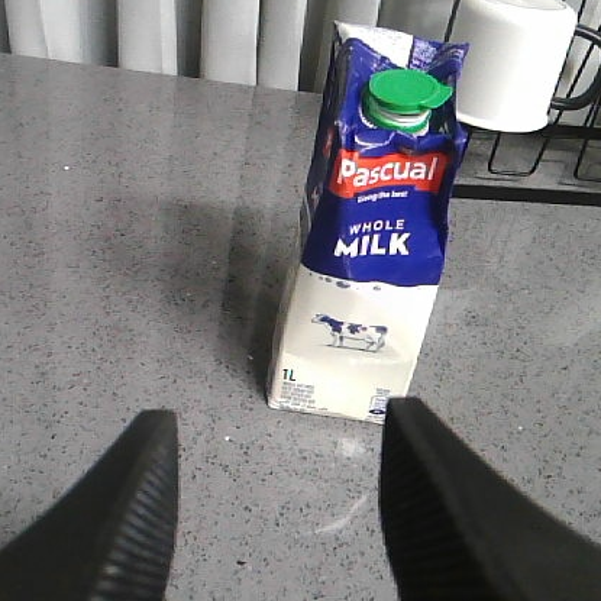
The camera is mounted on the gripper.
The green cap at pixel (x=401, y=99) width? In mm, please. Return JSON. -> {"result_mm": 30}
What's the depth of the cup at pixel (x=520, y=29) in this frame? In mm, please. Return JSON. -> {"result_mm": 517}
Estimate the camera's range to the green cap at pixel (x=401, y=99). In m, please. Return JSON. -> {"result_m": 0.296}
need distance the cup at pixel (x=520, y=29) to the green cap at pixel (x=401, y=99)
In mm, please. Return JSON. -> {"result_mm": 270}
